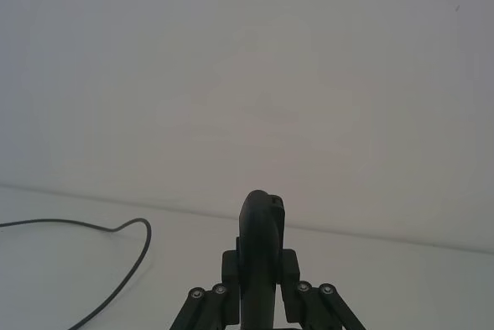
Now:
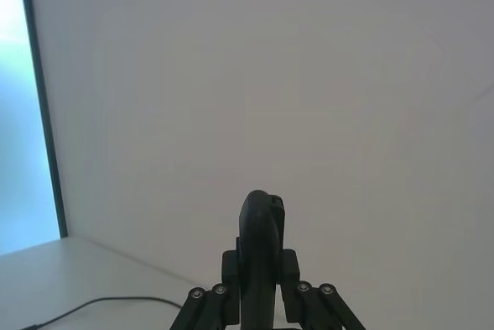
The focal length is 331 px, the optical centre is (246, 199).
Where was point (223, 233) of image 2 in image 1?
[125, 126]
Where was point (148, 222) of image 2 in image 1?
[12, 129]
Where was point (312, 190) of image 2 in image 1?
[237, 50]
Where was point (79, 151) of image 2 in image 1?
out of view
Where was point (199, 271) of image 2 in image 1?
[98, 181]
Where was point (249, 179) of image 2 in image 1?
[153, 46]
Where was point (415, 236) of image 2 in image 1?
[355, 91]
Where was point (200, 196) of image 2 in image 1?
[86, 79]
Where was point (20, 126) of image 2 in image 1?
out of view
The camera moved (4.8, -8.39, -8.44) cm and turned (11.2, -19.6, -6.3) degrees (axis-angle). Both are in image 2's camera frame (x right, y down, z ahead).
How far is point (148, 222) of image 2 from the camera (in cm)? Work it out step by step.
In image 1: (12, 129)
Lens distortion: small
Without the rotation = (12, 129) rotated by (-11.2, 19.6, 6.3) degrees = (161, 185)
Parallax in y = 185 - 222 = -37 px
Pixels from centre = 185 - 199 = -14 px
Depth = (focal length * move down - pixels from centre * move ahead) / parallax = (331 * (-8.39) - (-14) * (-8.44)) / (-37) = (-2777.09 - 118.16) / (-37) = -2895.25 / (-37) = 78.2 cm
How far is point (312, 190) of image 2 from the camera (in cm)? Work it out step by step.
In image 1: (237, 50)
Lens distortion: small
Without the rotation = (237, 50) rotated by (-11.2, 19.6, 6.3) degrees = (364, 123)
Parallax in y = 123 - 190 = -67 px
Pixels from centre = 123 - 199 = -76 px
Depth = (focal length * move down - pixels from centre * move ahead) / parallax = (331 * (-8.39) - (-76) * (-8.44)) / (-67) = (-2777.09 - 641.44) / (-67) = -3418.53 / (-67) = 51.0 cm
